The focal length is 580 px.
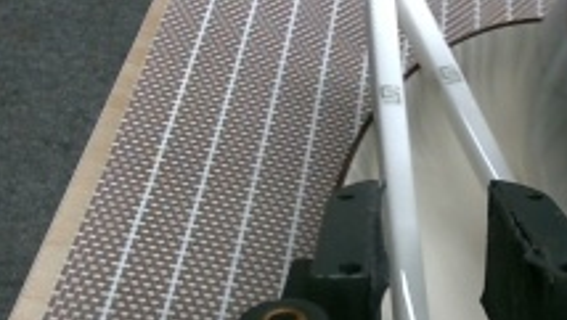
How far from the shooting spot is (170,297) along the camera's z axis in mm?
142

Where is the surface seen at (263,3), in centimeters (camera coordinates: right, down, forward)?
(-0.5, -5.1, 19.5)

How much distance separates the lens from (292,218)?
0.156 meters

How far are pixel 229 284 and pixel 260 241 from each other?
1.4 centimetres

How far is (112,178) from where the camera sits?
0.515 ft

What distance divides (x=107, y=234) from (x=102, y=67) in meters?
0.878

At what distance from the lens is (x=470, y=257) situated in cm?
14.3

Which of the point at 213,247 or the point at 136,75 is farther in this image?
the point at 136,75

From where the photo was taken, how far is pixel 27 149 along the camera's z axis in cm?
89.0

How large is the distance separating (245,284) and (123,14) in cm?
97.1

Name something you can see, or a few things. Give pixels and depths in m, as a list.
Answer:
- striped mat (253,109): 0.173 m

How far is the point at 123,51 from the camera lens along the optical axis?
1.001 m

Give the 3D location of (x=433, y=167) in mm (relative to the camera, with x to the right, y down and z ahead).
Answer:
(40, 2, 148)

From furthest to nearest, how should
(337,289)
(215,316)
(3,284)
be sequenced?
(3,284), (215,316), (337,289)

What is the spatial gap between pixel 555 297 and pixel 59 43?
102.0cm

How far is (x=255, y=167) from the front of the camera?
162 millimetres

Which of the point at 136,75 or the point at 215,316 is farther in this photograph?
the point at 136,75

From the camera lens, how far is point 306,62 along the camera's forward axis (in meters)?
0.184
